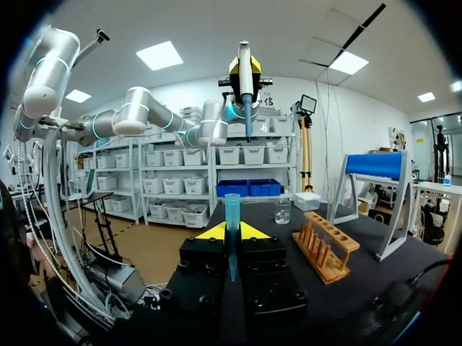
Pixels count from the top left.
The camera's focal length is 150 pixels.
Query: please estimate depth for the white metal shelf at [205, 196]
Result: 2047 mm
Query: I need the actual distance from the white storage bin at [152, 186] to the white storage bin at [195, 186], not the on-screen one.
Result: 687 mm
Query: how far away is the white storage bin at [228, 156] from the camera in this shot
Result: 1959 mm
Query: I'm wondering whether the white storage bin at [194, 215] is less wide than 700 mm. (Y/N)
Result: Y
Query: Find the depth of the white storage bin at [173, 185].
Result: 2078 mm
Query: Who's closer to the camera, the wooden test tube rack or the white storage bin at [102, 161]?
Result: The wooden test tube rack
